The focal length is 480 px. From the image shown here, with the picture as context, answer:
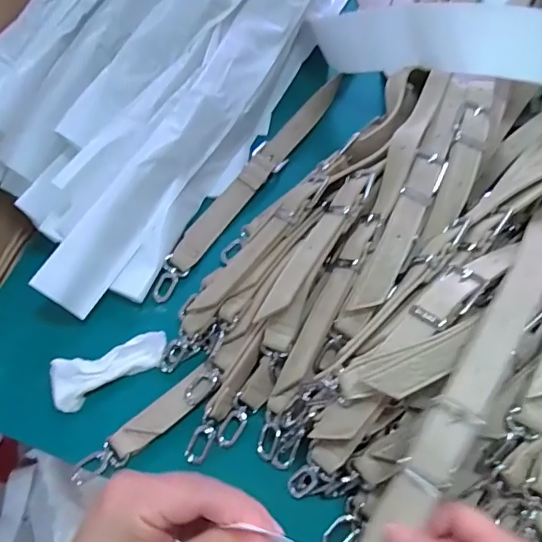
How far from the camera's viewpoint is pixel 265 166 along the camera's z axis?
0.515m

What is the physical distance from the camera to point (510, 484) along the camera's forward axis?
1.008 ft

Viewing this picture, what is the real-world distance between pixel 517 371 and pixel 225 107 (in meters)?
0.357

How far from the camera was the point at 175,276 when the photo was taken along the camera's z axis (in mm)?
459

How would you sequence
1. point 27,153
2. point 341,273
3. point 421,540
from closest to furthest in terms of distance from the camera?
1. point 421,540
2. point 341,273
3. point 27,153

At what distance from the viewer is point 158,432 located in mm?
384

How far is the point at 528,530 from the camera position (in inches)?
12.30

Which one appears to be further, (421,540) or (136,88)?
(136,88)

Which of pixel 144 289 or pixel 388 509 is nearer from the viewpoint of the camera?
pixel 388 509

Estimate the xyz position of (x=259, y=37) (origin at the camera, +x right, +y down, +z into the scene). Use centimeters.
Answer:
(-1.2, -25.2, 52.3)

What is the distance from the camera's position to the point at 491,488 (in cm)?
31.3

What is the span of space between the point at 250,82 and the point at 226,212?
145 mm

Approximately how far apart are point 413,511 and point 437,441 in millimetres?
42

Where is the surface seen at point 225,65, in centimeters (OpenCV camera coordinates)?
(-4.6, -21.0, 49.4)

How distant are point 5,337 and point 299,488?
1.014ft

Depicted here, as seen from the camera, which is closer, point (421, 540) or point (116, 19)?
point (421, 540)

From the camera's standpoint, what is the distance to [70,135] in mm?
433

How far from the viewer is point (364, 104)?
0.582 metres

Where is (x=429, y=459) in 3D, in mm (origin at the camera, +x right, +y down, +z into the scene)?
(94, 112, 289)

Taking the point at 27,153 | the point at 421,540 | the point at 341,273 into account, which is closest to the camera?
the point at 421,540

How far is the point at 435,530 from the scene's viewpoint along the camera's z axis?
0.916 feet

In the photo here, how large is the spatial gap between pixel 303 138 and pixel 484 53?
196mm

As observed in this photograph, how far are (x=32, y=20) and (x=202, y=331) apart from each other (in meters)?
0.303
